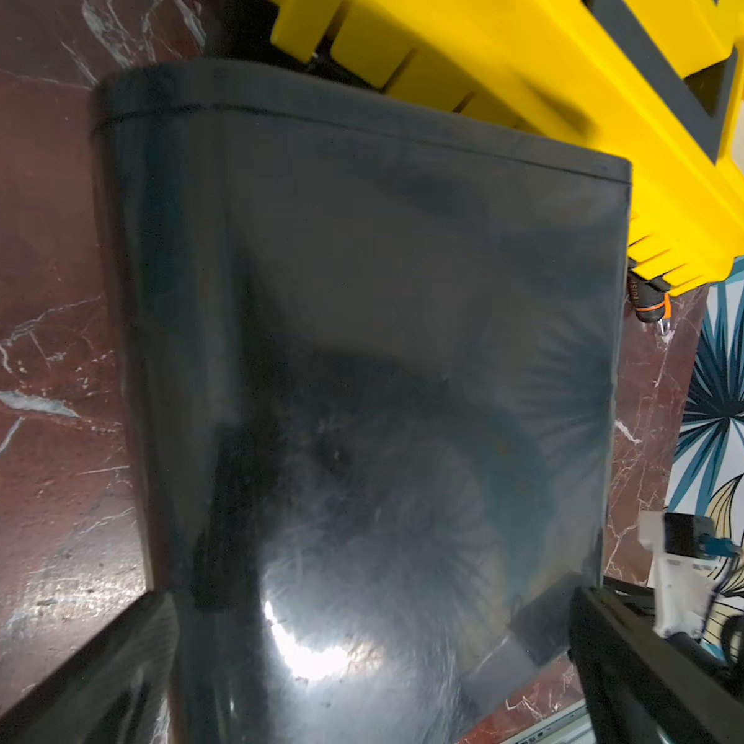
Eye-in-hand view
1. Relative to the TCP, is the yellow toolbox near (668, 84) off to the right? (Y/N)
Y
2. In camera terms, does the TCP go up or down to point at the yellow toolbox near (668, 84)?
up
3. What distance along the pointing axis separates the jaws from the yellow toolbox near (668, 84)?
154 mm
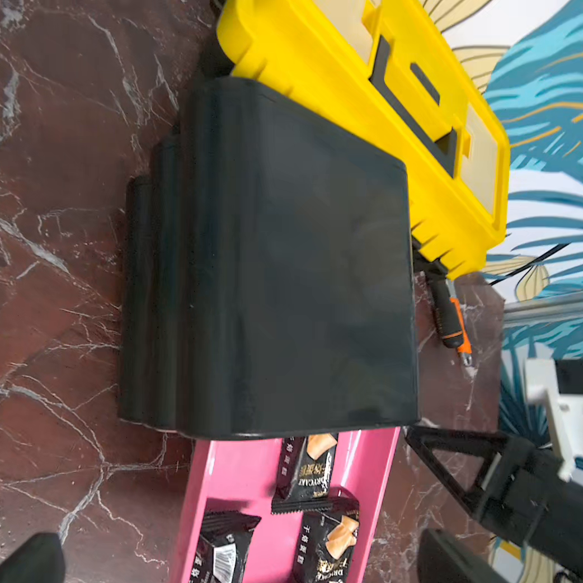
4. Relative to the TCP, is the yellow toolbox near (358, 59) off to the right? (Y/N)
Y
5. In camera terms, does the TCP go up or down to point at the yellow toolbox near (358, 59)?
up
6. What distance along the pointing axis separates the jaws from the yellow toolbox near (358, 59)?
286 mm
